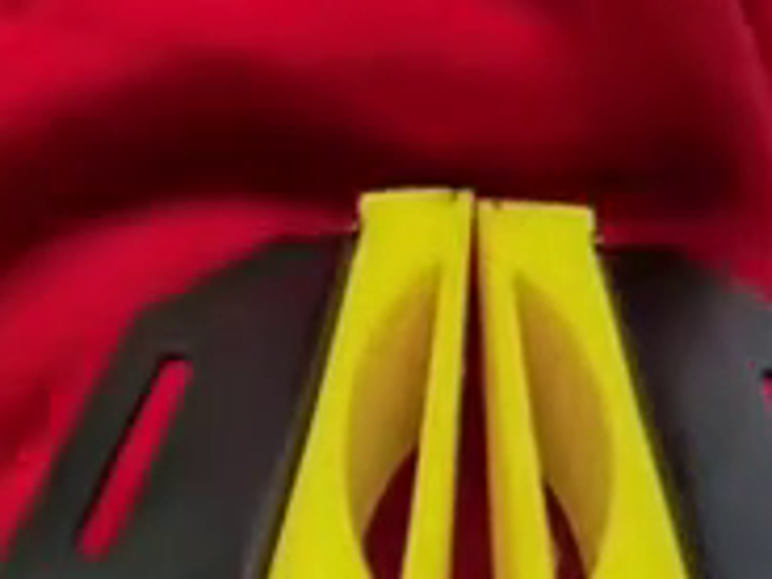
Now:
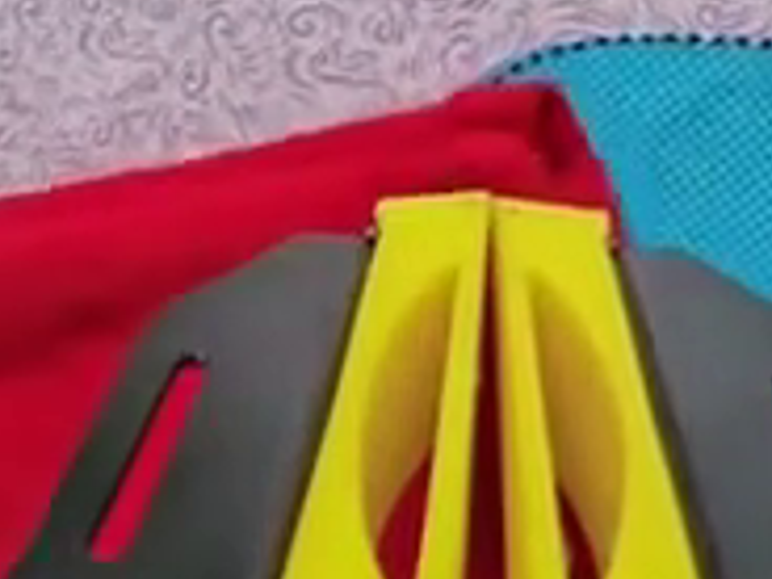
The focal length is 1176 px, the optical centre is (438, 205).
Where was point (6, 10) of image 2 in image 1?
out of view
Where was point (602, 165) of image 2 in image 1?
out of view
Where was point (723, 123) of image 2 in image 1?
out of view
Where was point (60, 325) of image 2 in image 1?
out of view
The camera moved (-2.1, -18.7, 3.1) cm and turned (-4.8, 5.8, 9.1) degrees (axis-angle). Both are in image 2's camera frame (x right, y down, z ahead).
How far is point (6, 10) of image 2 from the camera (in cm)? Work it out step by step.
In image 1: out of view, so can't triangulate
Depth ≈ 26.6 cm
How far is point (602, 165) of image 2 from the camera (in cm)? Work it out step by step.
In image 1: out of view, so can't triangulate
Depth ≈ 21.0 cm
